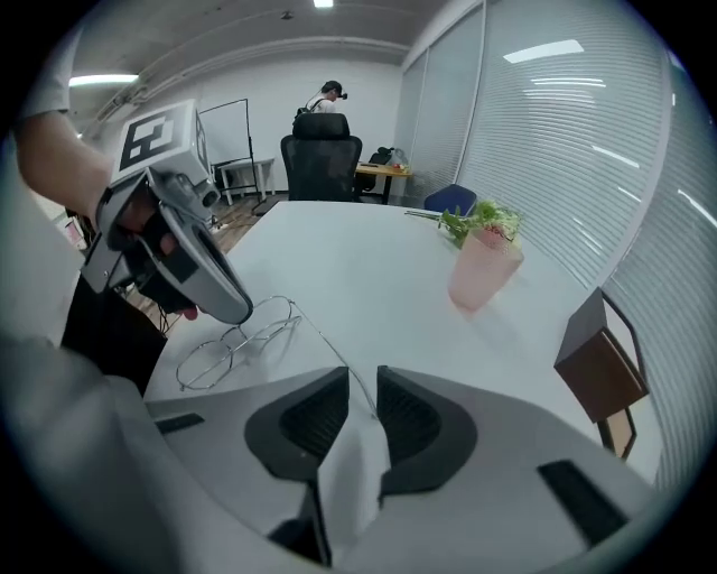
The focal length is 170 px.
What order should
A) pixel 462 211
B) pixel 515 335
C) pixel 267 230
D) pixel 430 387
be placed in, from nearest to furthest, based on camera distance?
pixel 430 387 < pixel 515 335 < pixel 267 230 < pixel 462 211

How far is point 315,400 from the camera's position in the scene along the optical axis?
0.07 m

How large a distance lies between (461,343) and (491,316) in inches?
3.30

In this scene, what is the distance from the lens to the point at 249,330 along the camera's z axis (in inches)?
6.52

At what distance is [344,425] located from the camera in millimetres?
113

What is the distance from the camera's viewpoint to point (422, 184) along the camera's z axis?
1.50 meters

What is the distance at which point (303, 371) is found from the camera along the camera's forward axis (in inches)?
5.62

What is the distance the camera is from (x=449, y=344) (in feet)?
0.58

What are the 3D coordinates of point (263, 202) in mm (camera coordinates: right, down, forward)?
(-1664, -1409, 2465)

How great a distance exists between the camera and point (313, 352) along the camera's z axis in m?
0.16

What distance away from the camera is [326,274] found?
24.7 centimetres

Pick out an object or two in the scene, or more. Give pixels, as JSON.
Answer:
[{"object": "glasses", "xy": [238, 333]}]

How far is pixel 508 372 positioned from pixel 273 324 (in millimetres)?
277

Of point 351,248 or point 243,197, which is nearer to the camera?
point 351,248

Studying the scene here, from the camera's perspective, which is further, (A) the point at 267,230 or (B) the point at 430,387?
(A) the point at 267,230

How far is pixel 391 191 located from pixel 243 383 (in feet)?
8.78

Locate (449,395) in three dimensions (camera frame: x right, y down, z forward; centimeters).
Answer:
(4.0, 5.0, 6.5)

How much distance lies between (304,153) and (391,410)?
1225mm
